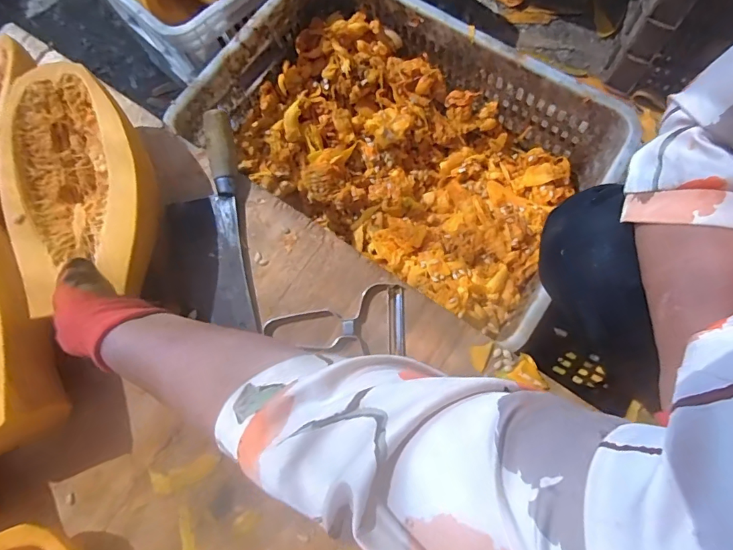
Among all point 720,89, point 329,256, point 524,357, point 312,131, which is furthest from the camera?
point 312,131

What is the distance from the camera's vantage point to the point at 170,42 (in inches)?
24.34

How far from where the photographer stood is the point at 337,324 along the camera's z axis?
1.569 feet

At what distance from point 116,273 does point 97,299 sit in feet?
0.243

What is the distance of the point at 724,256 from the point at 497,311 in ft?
1.226

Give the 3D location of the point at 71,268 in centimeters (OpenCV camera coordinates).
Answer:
(-26.3, -0.7, 42.4)

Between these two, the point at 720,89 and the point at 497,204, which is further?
the point at 497,204

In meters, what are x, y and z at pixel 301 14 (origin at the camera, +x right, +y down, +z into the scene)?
(-0.097, -0.396, 0.664)

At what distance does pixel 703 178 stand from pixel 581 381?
51.3 centimetres

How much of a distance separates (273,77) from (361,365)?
0.577m

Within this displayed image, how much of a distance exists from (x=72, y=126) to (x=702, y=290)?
596mm

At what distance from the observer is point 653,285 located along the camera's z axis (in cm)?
25.9

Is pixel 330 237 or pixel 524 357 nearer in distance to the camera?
pixel 524 357

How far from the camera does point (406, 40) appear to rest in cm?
64.9

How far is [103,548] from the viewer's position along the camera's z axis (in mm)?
463

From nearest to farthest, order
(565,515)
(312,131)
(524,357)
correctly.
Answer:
(565,515) < (524,357) < (312,131)

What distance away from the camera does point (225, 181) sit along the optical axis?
0.509m

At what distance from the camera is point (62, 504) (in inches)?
18.65

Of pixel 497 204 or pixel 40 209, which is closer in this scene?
pixel 40 209

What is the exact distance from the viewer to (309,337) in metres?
0.479

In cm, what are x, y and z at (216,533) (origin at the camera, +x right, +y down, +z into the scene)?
(-14.4, 25.1, 46.0)

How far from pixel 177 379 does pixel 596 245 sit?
0.999 ft

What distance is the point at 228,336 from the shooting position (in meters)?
0.318
